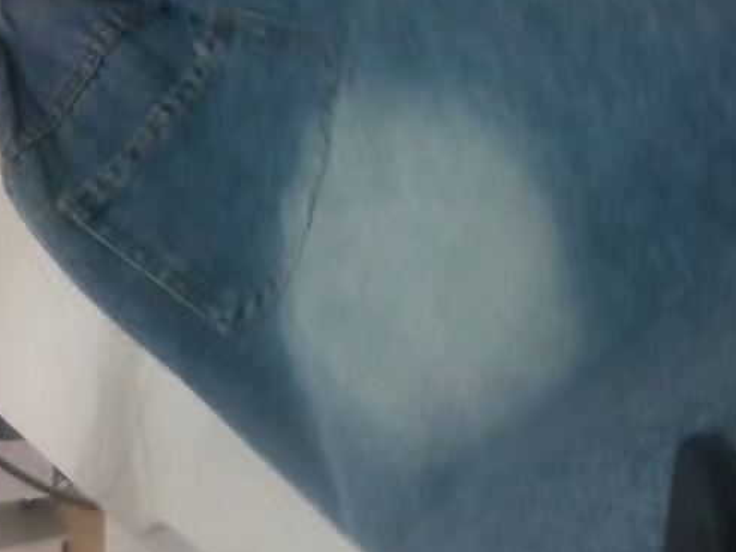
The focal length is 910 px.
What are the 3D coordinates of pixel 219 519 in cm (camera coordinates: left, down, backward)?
(7.0, 11.5, -43.7)

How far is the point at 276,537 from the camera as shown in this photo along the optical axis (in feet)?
1.301

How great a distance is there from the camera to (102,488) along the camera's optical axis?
554mm

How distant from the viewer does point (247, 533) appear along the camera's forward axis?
41.5cm

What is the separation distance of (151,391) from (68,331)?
0.418 feet

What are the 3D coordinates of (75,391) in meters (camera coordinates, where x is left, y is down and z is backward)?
(0.184, 0.073, -0.587)

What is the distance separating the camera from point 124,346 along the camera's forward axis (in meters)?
0.521

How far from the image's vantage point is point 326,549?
36.7cm

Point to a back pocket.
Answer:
(192, 156)

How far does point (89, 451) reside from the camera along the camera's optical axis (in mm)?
571

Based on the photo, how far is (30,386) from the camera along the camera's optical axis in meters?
0.657

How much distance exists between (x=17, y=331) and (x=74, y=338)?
0.114 metres

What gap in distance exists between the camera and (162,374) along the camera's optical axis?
482 mm
